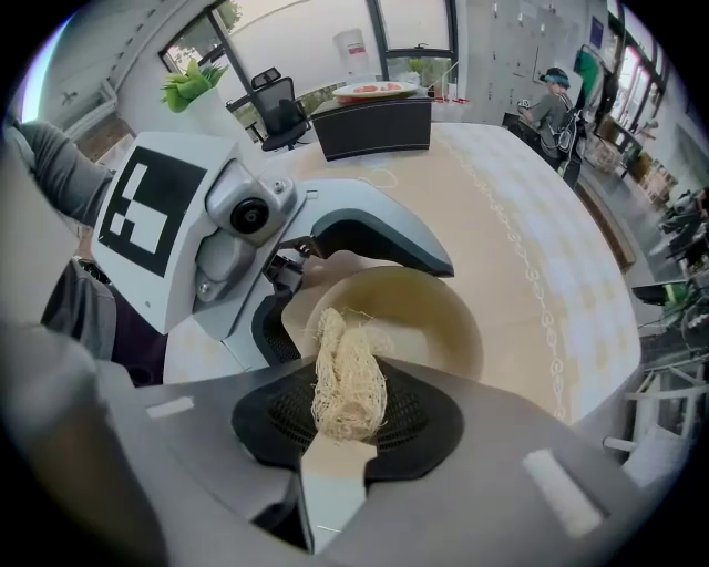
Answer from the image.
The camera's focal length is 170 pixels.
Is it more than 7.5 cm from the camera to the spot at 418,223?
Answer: yes
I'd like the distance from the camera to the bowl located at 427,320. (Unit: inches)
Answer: 5.0 in
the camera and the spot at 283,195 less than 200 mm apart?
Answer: yes
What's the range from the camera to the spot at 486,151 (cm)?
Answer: 23.1 cm
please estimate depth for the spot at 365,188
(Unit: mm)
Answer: 111 mm
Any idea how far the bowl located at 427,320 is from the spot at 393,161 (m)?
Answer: 0.271 m
